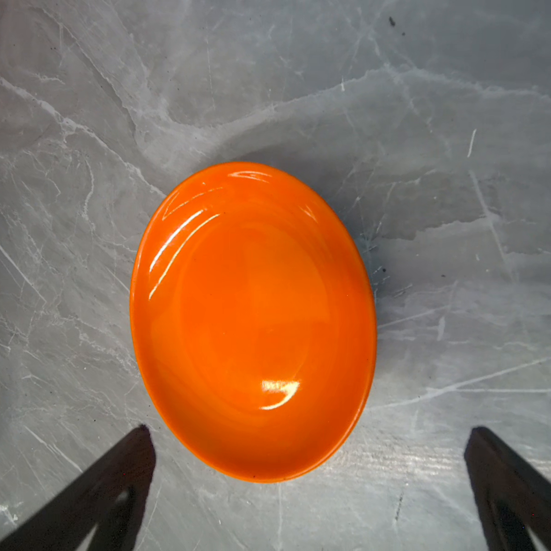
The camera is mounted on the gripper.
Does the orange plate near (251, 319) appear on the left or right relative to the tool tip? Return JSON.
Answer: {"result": "left"}
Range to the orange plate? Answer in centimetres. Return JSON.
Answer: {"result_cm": 18.1}
